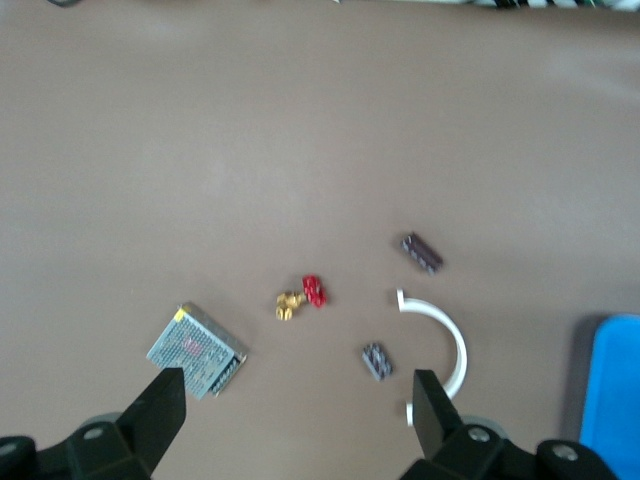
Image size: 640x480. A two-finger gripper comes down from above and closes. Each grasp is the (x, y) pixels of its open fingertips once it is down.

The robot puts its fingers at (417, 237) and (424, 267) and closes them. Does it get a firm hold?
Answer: No

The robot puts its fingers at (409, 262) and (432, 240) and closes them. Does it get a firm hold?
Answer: Yes

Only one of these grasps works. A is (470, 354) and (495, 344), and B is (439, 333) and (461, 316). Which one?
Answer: B

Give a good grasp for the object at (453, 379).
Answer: [[440, 329], [459, 319]]

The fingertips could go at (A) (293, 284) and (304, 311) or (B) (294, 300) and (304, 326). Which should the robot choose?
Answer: A

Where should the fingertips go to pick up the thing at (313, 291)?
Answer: [[293, 279], [307, 313]]

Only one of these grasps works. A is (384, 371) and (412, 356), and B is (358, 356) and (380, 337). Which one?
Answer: B

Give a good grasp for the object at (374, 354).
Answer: [[363, 365], [390, 349]]

